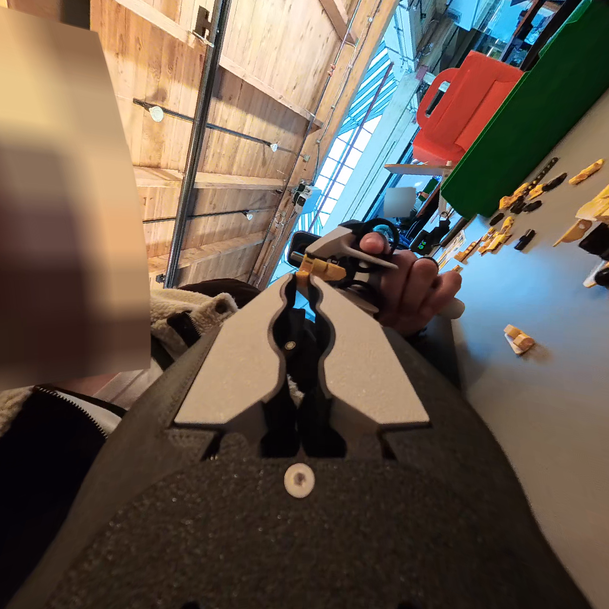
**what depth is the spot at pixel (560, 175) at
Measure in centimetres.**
31.2 centimetres

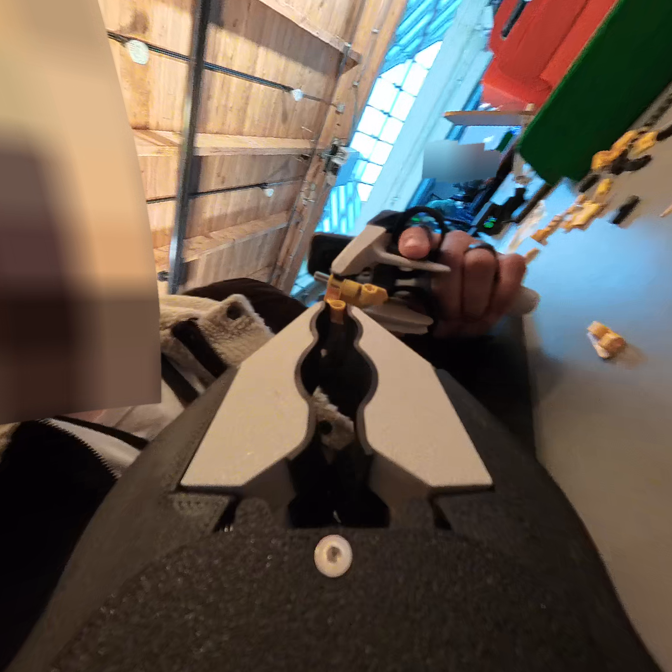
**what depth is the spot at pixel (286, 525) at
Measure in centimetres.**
24.3 centimetres

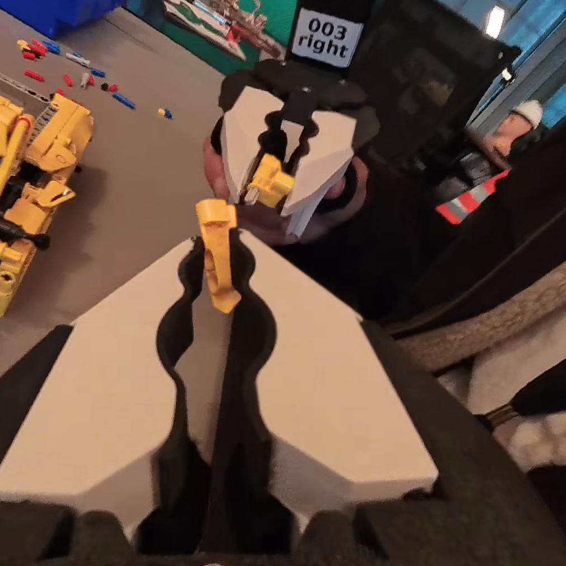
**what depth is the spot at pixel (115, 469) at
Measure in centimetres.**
6.4 centimetres

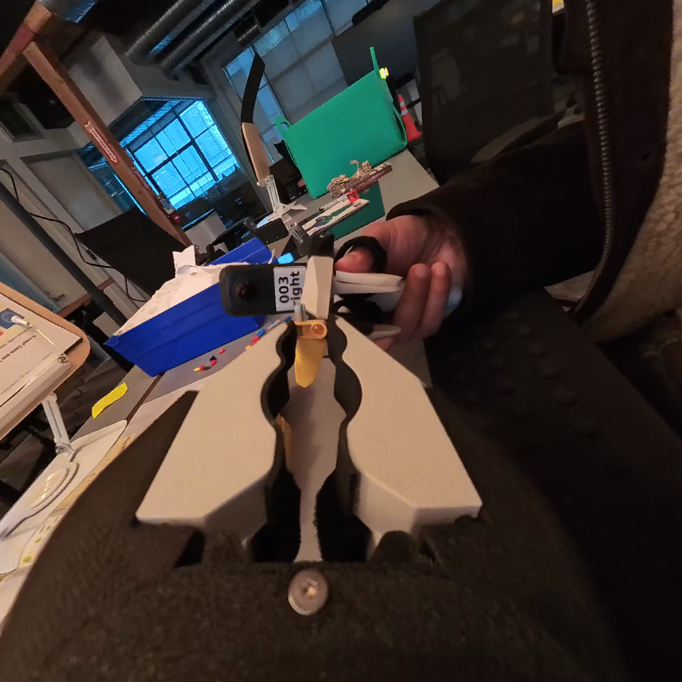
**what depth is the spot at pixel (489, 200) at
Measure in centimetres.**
27.1 centimetres

